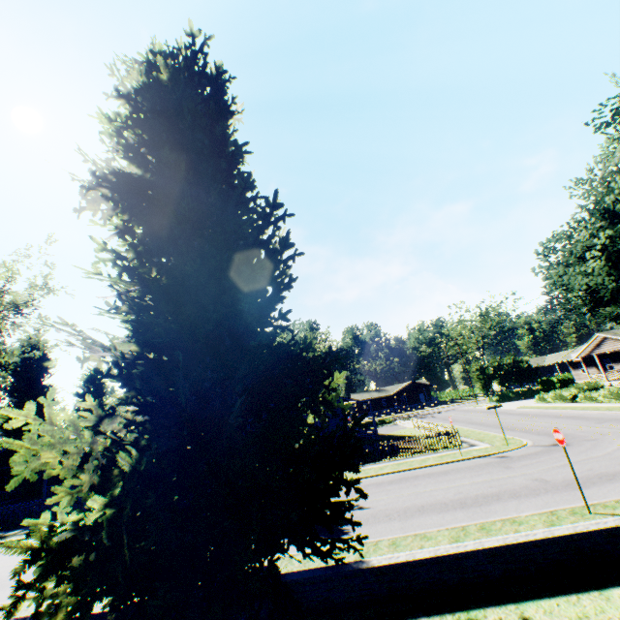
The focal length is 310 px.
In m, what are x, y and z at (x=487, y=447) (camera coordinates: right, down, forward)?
(11.25, 8.68, 19.62)

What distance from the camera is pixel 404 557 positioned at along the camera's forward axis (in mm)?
7000

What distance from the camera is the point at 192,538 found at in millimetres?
5660

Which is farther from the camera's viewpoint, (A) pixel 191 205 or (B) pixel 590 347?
(B) pixel 590 347

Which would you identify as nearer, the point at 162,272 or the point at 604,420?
the point at 162,272

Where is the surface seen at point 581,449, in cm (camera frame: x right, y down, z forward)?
(1366, 699, 1559)

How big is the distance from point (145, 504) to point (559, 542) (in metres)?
8.43

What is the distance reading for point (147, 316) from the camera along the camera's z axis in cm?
592

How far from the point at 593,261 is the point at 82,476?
2961cm

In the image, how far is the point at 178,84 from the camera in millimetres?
8961

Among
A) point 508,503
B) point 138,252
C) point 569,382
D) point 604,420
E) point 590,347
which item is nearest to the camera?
point 138,252

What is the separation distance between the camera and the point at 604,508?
9.01 meters

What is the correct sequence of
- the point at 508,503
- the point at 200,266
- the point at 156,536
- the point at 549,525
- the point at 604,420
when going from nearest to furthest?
the point at 156,536
the point at 200,266
the point at 549,525
the point at 508,503
the point at 604,420

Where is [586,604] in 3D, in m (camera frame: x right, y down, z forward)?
(5.14, 5.47, 5.77)

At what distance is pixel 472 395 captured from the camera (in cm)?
6631

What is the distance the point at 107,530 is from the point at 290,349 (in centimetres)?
485

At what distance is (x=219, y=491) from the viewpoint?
16.3 feet

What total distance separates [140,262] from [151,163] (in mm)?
3614

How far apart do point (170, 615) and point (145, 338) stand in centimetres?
466

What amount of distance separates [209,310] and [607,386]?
4906 centimetres

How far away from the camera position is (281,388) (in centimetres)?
640

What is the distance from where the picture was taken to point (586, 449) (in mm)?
15430

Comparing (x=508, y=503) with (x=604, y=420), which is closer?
(x=508, y=503)
